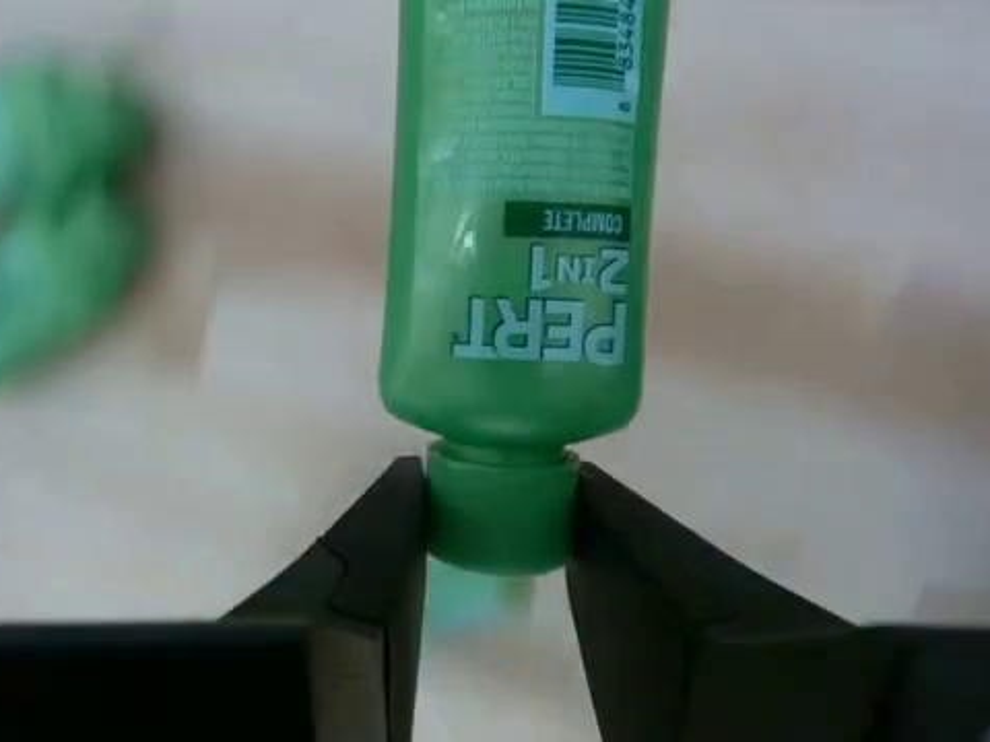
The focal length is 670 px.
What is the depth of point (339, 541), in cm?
7.5
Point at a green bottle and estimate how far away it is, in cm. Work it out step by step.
Location: (518, 248)
Edge pixels: (385, 303), (645, 316)
Size in the image = sqrt((645 - 385)^2 + (316 - 303)^2) = 260 px
Real size: about 3.4 cm
Depth = focal length * real size / size in the image = 670 * 3.4 / 260 = 8.8 cm
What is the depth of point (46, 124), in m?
0.19
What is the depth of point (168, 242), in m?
0.22
